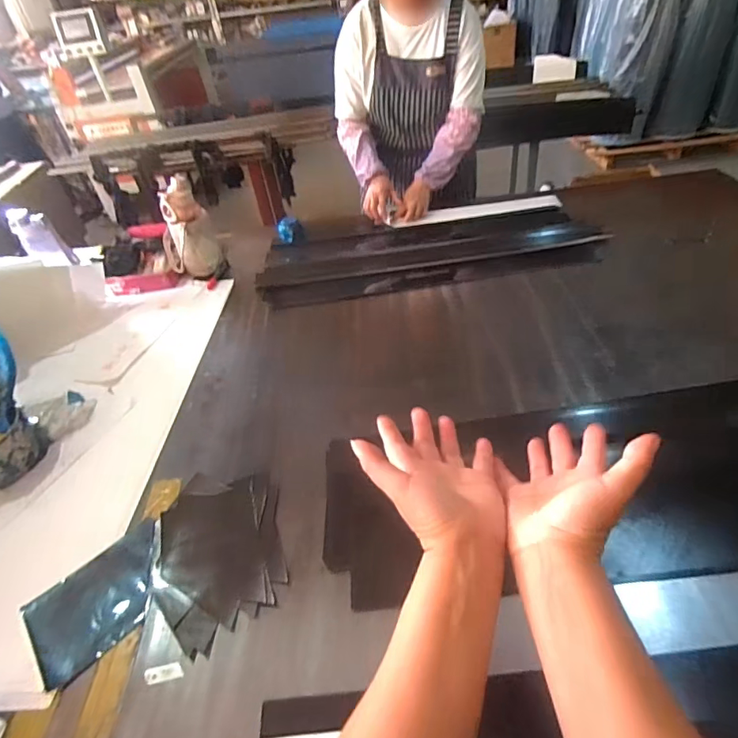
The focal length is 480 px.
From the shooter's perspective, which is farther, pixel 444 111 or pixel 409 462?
pixel 444 111

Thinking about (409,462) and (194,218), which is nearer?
(409,462)

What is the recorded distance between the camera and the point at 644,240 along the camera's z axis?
111.3 cm

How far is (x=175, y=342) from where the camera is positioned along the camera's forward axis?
1133 mm

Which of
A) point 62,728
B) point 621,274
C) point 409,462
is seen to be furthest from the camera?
point 621,274

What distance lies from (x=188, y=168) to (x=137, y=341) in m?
1.47

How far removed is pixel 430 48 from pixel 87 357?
3.865ft

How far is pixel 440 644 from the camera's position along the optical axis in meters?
0.31

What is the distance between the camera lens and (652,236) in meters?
1.12

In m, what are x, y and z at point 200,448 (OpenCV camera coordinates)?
(-0.296, 0.141, 0.851)

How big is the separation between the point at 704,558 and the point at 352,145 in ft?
4.36

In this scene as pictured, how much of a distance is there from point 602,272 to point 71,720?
1220 millimetres

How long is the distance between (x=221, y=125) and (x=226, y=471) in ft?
7.43

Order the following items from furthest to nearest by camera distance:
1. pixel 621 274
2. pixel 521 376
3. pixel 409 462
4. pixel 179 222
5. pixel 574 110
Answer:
pixel 574 110
pixel 179 222
pixel 621 274
pixel 521 376
pixel 409 462

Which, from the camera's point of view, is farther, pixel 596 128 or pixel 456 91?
pixel 596 128

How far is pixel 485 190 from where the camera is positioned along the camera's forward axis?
100.57 inches

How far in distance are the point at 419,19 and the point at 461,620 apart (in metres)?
1.41

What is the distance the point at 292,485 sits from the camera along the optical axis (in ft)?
2.55

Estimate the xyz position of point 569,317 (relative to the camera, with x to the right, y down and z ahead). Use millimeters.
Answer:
(403, -103, 942)

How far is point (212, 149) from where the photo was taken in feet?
6.84

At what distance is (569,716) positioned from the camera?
29.1 centimetres

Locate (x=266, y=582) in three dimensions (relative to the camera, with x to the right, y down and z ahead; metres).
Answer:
(-0.138, 0.291, 0.656)

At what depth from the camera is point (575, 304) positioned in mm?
968
